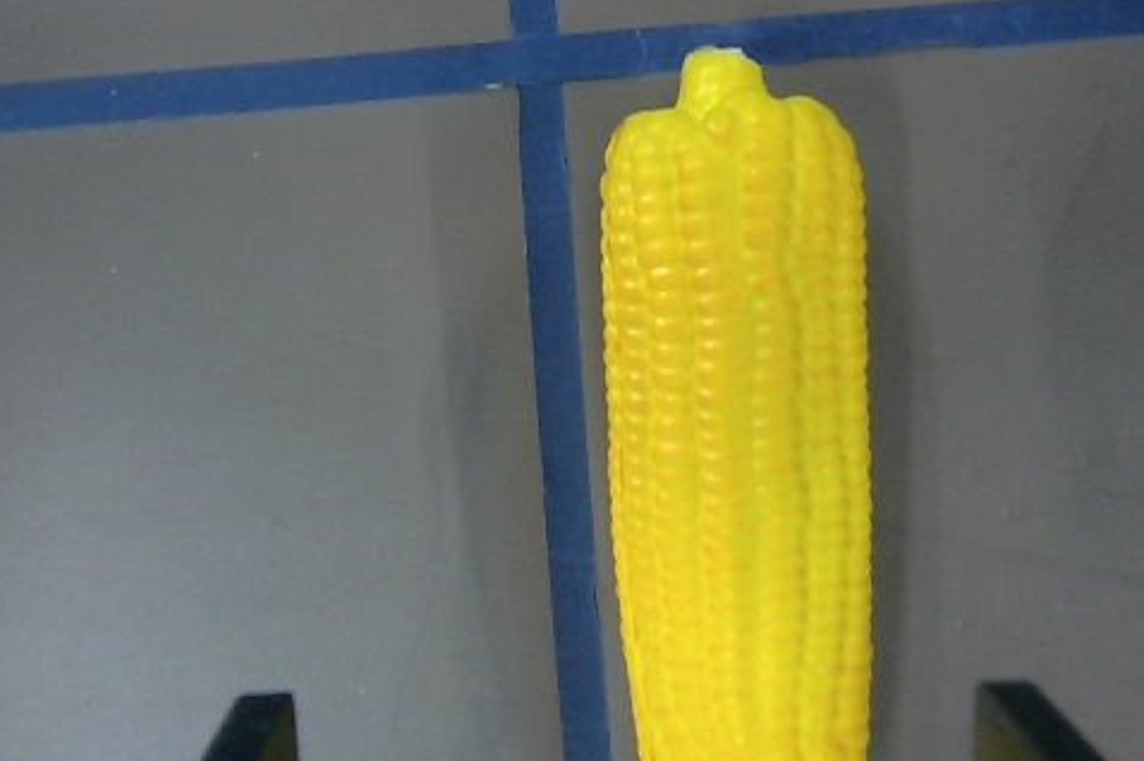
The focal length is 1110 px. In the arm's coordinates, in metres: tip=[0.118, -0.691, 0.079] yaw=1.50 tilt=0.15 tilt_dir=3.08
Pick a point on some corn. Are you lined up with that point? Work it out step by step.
Corn: pixel (733, 453)
Where the gripper would land: (613, 637)
Error right in the image ≈ 0.020 m
Error up in the image ≈ 0.034 m
Image right, in the arm's axes = (cos(yaw), sin(yaw)) = (cos(1.50), sin(1.50)) = (0.071, 0.997)
Image up, in the arm's axes = (-sin(yaw), cos(yaw)) = (-0.997, 0.071)
Move = error right × image right + error up × image up = 0.020 × (0.071, 0.997) + 0.034 × (-0.997, 0.071) = (-0.032, 0.022) m
Target = tip + move = (0.118, -0.691) + (-0.032, 0.022) = (0.086, -0.669) m
Distance to move = √((-0.032)² + 0.022²) = 0.039 m
Lined up (within 0.02 m)? 0.039 ≥ 0.02, so no
